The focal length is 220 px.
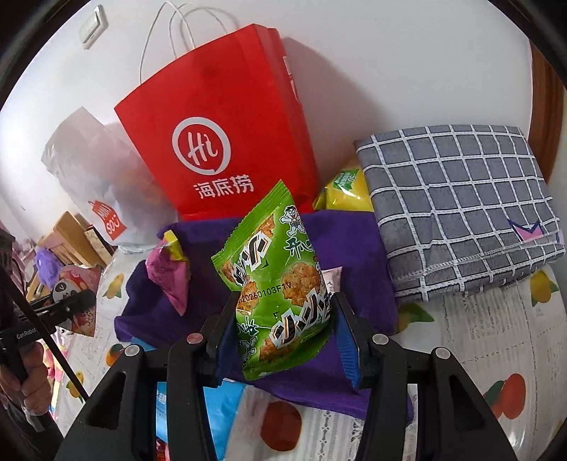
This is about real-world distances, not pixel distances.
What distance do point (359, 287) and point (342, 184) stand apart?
14.1 cm

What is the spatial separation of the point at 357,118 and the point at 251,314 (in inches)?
12.23

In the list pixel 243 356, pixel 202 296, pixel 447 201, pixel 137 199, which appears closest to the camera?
pixel 243 356

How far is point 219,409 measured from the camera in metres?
0.12

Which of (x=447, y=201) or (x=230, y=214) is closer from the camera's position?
(x=447, y=201)

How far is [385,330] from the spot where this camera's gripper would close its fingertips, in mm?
90

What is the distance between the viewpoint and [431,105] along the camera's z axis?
229mm

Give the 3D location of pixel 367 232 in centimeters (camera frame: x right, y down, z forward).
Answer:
(9.0, -1.0, 23.5)

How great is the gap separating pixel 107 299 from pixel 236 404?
1.275ft

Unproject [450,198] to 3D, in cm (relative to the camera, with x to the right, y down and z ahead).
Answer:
(20.2, -5.3, 21.2)

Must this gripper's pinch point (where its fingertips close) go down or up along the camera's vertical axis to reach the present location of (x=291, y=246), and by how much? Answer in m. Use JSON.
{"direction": "up", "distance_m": 0.034}

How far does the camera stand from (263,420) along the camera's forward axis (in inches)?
5.92

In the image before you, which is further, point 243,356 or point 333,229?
point 333,229

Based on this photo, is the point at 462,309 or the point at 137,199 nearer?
the point at 462,309

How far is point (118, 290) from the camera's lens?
1.091 feet

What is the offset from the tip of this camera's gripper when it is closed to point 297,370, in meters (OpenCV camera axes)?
(0.008, 0.085, 0.050)

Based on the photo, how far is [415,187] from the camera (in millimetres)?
230

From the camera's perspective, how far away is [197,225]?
337 mm

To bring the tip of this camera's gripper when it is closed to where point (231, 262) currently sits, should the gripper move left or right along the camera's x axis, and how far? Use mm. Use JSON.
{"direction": "left", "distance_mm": 29}

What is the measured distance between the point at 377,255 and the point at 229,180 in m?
0.20

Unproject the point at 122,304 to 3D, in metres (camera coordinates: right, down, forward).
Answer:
(-0.304, 0.116, 0.304)

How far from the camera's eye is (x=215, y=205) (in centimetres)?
31.1

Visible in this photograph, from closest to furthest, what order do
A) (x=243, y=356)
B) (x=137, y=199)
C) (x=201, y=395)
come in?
(x=201, y=395)
(x=243, y=356)
(x=137, y=199)

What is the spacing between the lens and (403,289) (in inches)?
7.28

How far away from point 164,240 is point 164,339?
0.13 m

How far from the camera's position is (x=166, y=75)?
6.42 inches

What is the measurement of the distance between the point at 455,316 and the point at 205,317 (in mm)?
288
